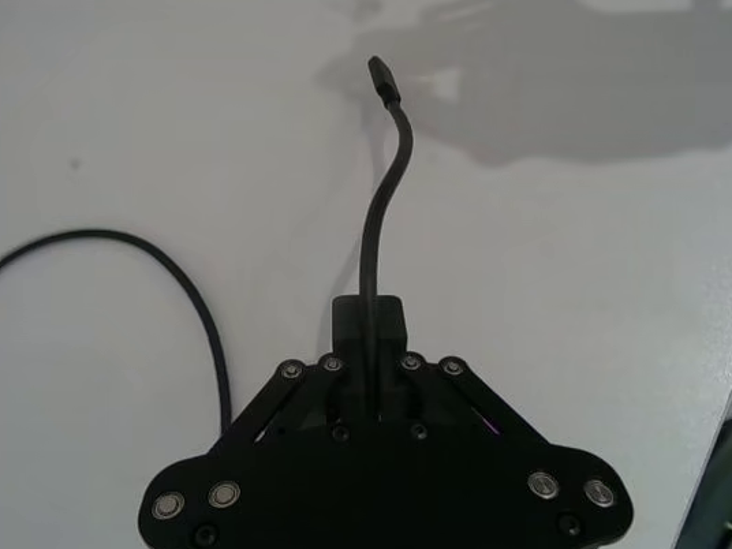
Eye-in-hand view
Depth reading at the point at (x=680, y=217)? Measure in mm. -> approximately 222 mm
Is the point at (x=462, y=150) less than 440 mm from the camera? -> yep
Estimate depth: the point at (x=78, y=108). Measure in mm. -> approximately 300 mm
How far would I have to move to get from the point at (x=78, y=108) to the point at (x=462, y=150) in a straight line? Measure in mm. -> approximately 218 mm
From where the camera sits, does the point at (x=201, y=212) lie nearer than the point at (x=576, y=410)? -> nope
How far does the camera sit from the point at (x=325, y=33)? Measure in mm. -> approximately 284 mm
